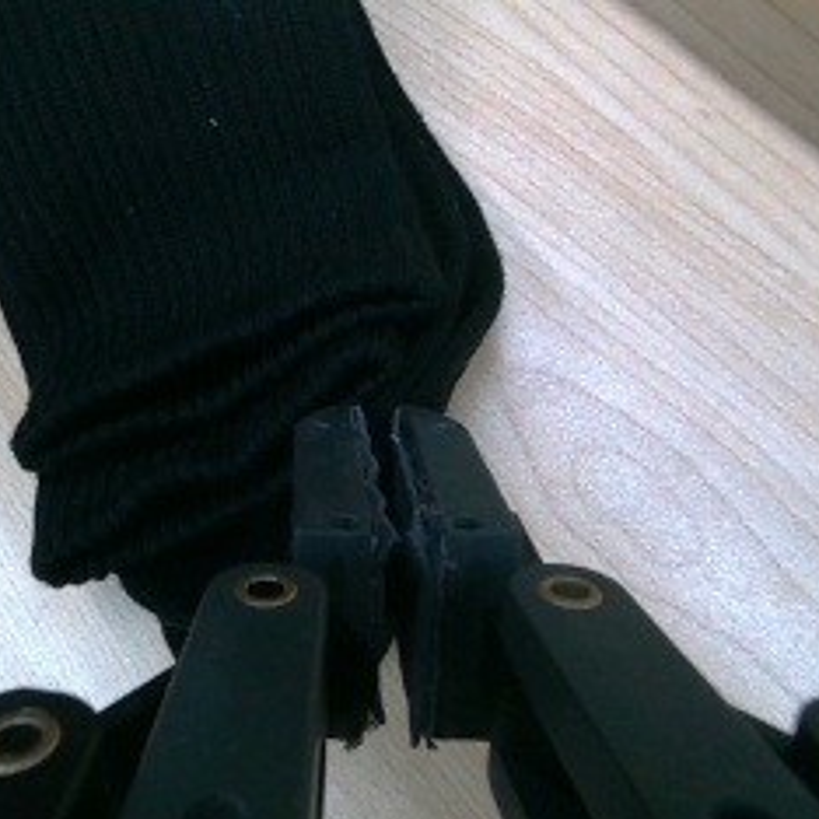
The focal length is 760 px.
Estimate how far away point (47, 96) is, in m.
0.122
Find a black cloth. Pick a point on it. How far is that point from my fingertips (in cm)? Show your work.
Where the fingertips would meet: at (370, 463), depth ≈ 11.2 cm
Black cloth: at (222, 215), depth ≈ 12.2 cm
Forward = object depth - fingertip depth = 12.2 - 11.2 = 1.0 cm
Right of the fingertips ≈ -2.3 cm
Down from the fingertips ≈ -3.9 cm
Straight-line distance = sqrt(forward^2 + right^2 + down^2) = sqrt(1.0^2 + (-2.3)^2 + (-3.9)^2) = 4.6 cm
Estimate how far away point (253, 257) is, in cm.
11.7
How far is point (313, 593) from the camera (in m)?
0.065
